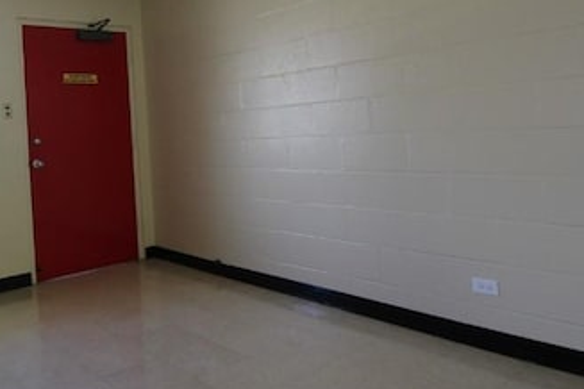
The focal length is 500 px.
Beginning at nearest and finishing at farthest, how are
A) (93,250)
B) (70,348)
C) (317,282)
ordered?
(70,348) < (317,282) < (93,250)

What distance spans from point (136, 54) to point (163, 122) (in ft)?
2.48

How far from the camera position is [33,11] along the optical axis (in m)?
3.89

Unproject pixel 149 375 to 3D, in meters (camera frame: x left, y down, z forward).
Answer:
(0.74, 0.92, 2.61)

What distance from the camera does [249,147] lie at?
12.9ft

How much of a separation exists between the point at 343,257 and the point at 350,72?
1207mm

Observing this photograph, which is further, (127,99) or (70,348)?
(127,99)

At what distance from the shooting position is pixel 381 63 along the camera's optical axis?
3.06 metres

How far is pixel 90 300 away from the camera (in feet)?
12.2

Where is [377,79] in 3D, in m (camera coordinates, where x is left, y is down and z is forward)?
(-0.49, -0.70, 3.10)

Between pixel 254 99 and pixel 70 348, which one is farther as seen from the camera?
pixel 254 99

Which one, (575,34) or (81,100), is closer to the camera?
(575,34)

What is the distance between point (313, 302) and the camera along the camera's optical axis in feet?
12.1

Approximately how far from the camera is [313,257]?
3660 mm

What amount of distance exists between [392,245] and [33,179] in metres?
2.94

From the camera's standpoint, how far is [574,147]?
8.32ft

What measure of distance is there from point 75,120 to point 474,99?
3.26m

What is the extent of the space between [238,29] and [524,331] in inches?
104

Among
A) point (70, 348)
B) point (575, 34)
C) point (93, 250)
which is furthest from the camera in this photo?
point (93, 250)

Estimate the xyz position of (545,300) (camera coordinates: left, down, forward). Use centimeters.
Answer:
(-116, 48, 274)

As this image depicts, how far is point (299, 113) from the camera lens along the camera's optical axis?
139 inches

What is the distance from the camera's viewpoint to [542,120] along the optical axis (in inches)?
102

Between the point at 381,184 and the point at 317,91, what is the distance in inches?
29.2
